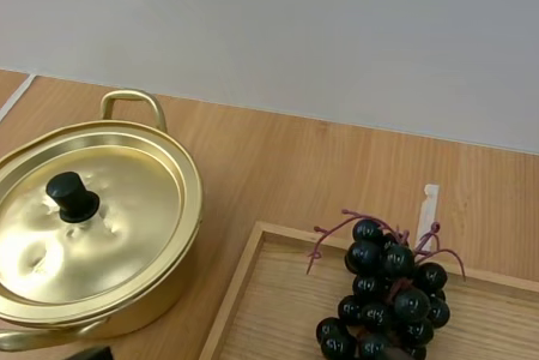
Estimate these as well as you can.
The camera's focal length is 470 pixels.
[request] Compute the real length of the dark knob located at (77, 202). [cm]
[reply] around 3.2 cm
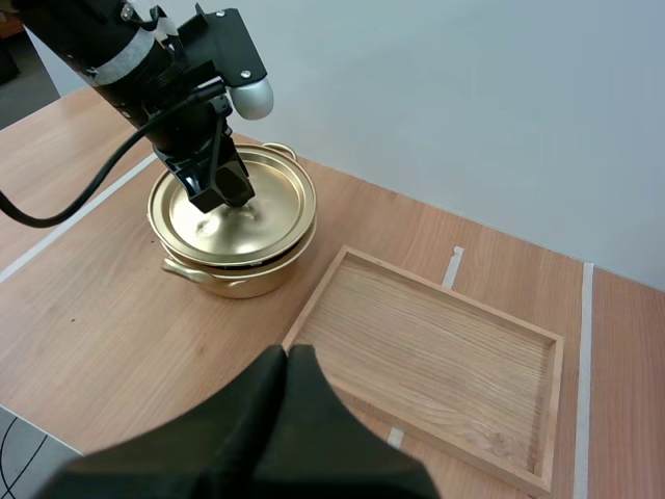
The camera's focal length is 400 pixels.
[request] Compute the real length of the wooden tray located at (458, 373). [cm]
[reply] around 25.8 cm
